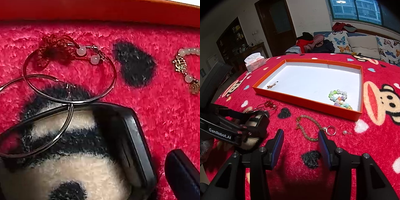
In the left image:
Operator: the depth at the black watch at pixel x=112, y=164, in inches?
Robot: Seen from the camera, the black watch at pixel x=112, y=164 lies at a depth of 5 inches.
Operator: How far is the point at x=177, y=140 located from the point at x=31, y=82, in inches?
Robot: The distance from the point at x=177, y=140 to the point at x=31, y=82 is 4 inches.
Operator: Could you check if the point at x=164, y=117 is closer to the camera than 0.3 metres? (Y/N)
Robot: Y.
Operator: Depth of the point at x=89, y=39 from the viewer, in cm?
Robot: From the lens, the point at x=89, y=39 is about 14 centimetres away.
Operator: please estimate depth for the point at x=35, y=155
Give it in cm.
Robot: The point at x=35, y=155 appears at a camera distance of 11 centimetres.
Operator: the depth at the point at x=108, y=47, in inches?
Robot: Seen from the camera, the point at x=108, y=47 lies at a depth of 6 inches.
